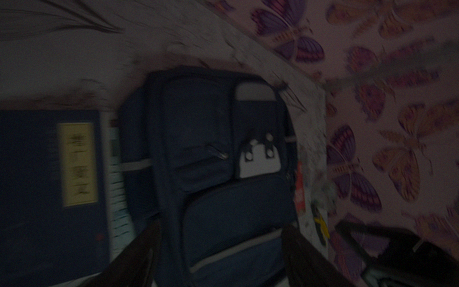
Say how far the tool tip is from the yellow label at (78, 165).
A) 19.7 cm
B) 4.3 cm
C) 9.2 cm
A
